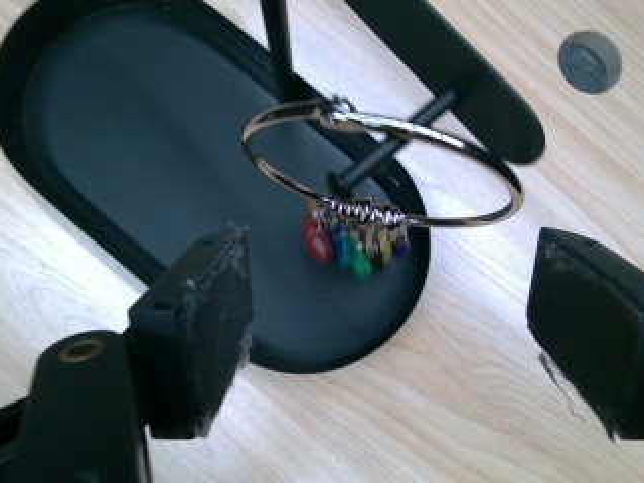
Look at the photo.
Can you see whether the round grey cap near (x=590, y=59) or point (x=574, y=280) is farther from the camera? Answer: the round grey cap near (x=590, y=59)
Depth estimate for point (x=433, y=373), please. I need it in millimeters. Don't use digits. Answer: two hundred eighty-three millimetres
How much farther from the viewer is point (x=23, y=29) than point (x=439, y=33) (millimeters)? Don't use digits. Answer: one hundred eighty-six millimetres
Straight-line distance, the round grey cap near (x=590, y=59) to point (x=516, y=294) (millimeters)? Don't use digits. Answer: one hundred eighty-nine millimetres
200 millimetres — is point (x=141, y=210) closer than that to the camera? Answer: no
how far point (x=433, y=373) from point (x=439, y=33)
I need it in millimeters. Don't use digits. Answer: two hundred thirty-four millimetres
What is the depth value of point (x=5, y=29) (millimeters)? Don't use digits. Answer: three hundred eight millimetres
